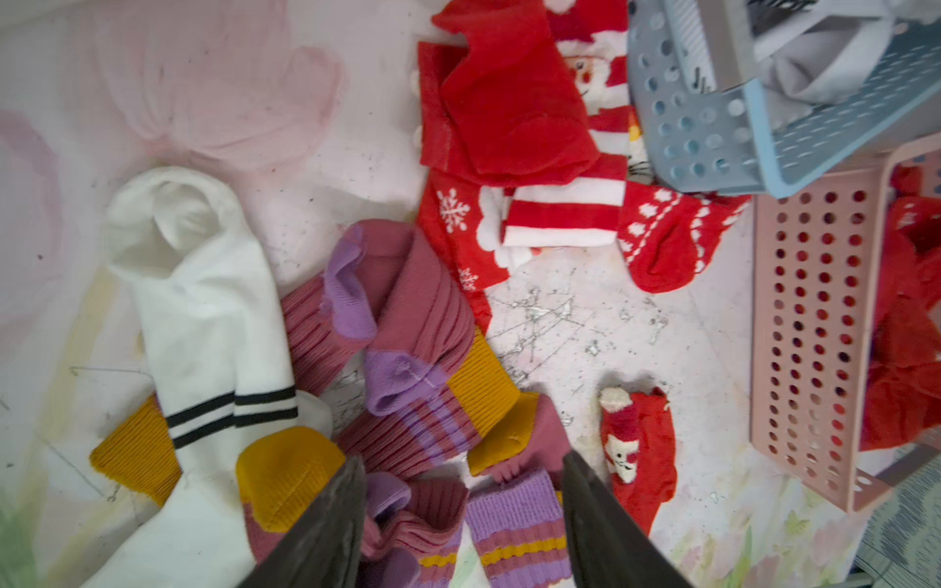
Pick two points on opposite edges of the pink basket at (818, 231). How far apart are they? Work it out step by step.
Actual span ≈ 26.9 cm
Edges: (845, 171), (845, 510)
Apparent span = 510 - 171 = 339 px
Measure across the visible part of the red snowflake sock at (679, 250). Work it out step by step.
Actual span ≈ 7.1 cm
Edges: (675, 289), (686, 194)
Apparent span = √((686 - 675)² + (289 - 194)²) = 96 px
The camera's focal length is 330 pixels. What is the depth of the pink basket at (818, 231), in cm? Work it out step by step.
Distance from the camera = focal length × actual span / apparent span = 330 × 26.9 / 339 = 26.2 cm
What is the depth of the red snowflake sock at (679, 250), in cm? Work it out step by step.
Distance from the camera = focal length × actual span / apparent span = 330 × 7.1 / 96 = 24.4 cm
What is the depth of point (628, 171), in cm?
25.0
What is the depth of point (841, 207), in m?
0.243
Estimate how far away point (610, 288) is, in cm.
27.0
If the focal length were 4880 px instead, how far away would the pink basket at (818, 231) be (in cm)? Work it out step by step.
Distance from the camera = focal length × actual span / apparent span = 4880 × 26.9 / 339 = 387.2 cm
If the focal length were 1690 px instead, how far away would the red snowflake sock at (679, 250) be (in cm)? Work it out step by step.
Distance from the camera = focal length × actual span / apparent span = 1690 × 7.1 / 96 = 125.0 cm
